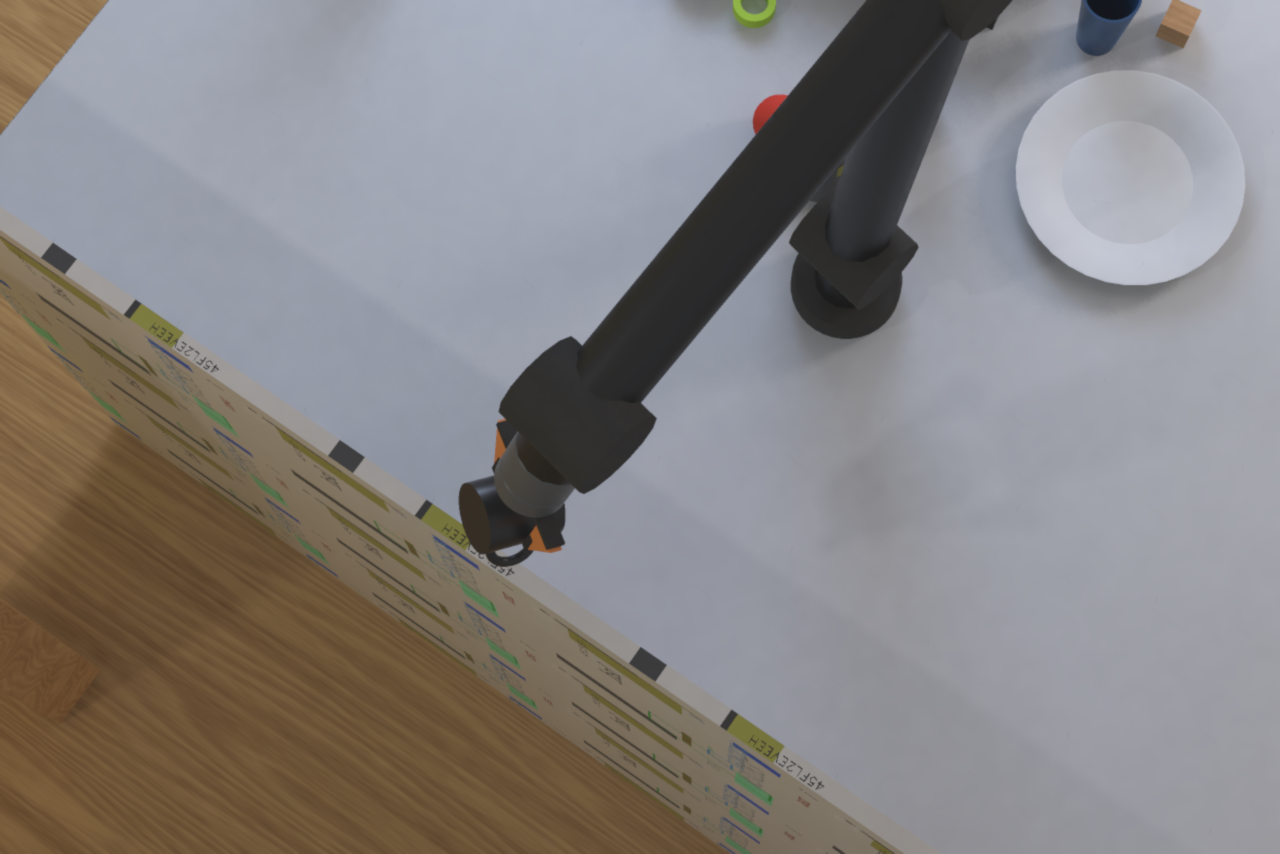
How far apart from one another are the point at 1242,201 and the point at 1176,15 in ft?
0.743

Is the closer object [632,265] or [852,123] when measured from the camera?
[852,123]

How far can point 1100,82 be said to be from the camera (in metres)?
2.781

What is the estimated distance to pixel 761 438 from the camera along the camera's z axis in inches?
106.46

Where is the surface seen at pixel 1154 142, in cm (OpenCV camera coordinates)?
(57.7, -31.9, 277.8)

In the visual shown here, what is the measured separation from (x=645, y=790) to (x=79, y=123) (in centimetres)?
127.3

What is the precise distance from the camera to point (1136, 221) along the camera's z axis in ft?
9.037

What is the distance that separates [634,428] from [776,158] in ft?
0.839

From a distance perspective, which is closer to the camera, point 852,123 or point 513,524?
point 852,123

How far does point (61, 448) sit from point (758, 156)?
1.920 m

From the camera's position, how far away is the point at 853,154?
7.792ft

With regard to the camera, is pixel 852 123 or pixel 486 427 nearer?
pixel 852 123

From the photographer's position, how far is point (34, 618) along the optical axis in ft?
11.915

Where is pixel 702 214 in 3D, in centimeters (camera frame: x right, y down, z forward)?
(5.2, -17.8, 207.0)

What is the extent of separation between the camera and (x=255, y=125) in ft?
9.213

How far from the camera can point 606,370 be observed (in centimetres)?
208.7

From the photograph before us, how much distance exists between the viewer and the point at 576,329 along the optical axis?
2.740 meters
